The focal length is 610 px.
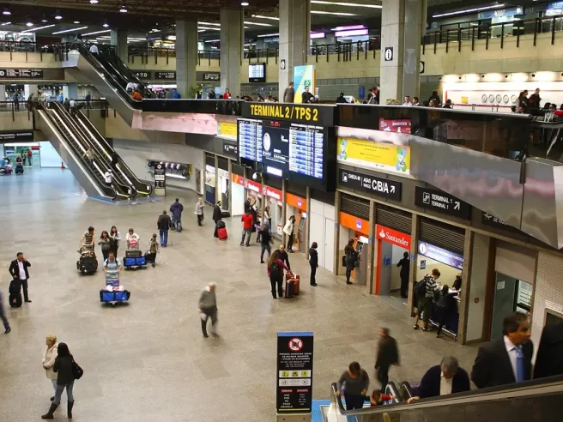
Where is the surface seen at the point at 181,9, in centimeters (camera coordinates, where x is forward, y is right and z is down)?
(3230, -531, -1069)

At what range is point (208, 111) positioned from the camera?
2689cm

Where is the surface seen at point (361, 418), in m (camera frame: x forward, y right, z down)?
(7.09, 0.93, 2.41)

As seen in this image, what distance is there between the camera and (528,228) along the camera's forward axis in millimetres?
8851

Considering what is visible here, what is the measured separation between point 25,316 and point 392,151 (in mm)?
9688

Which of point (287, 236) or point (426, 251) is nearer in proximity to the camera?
point (426, 251)

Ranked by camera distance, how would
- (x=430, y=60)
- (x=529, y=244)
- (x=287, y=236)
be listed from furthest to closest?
(x=430, y=60) > (x=287, y=236) > (x=529, y=244)

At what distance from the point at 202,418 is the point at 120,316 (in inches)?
211

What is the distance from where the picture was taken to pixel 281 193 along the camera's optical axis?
2164 cm

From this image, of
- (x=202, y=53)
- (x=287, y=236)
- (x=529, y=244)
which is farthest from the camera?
(x=202, y=53)

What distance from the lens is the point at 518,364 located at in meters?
4.87

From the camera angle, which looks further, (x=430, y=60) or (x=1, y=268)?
(x=430, y=60)

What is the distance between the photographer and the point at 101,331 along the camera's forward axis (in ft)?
43.7

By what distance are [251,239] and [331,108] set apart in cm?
717

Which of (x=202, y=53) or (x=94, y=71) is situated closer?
(x=94, y=71)

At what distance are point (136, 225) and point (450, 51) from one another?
14.7 meters

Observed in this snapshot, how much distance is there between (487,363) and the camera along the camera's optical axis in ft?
15.9

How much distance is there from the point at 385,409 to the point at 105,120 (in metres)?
33.2

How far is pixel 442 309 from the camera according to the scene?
44.4ft

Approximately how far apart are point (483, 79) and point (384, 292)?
468 inches

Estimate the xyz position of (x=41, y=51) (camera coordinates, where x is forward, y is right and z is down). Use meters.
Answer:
(37.81, -14.97, -9.93)

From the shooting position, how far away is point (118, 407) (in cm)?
1002

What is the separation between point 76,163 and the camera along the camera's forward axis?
3119 cm
